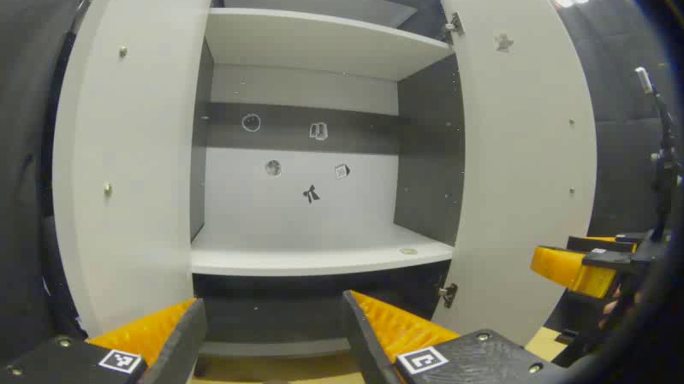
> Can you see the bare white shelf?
yes
